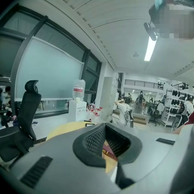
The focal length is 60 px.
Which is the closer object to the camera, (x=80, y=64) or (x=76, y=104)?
(x=76, y=104)

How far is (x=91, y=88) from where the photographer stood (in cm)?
260.1

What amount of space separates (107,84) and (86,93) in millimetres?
921

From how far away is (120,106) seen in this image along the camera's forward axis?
5.289 ft

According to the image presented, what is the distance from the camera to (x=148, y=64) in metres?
1.81

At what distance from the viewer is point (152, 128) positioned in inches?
77.92

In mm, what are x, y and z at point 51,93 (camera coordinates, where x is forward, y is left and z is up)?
(1203, 1070, 73)

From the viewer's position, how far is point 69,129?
50.6 cm

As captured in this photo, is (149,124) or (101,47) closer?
(101,47)

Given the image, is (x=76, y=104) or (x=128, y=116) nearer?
(x=76, y=104)

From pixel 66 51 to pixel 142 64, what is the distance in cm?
320.8

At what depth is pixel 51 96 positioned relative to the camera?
121.7cm

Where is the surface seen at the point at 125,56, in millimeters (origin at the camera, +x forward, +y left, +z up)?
(1968, -1207, 1751)

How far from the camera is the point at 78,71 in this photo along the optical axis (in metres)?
1.72

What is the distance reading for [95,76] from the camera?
242.3cm

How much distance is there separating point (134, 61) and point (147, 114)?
357.2 centimetres

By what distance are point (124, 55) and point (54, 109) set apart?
3204mm
